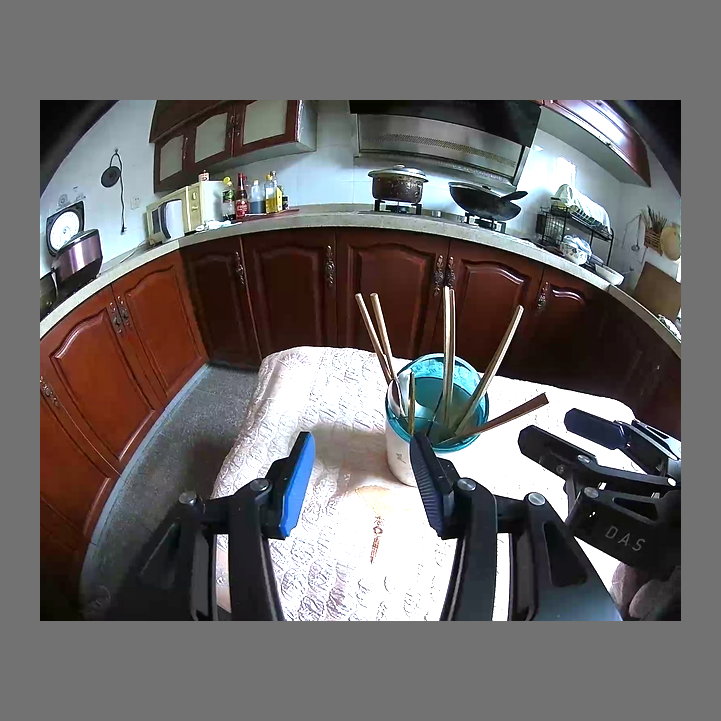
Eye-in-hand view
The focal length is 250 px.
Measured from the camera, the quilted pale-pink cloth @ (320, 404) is 38.7 centimetres away.
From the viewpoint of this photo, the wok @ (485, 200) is 69.5 centimetres away.
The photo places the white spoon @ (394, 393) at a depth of 24.5 centimetres.
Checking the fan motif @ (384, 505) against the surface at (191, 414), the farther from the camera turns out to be the surface at (191, 414).
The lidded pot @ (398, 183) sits 73.4 centimetres from the camera.
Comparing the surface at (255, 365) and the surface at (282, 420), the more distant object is the surface at (255, 365).
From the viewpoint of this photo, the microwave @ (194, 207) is 84.8 centimetres away.
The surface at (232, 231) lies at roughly 77.0 centimetres from the camera.
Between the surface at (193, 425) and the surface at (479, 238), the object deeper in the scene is the surface at (193, 425).
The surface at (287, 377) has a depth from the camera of 41.5 centimetres.
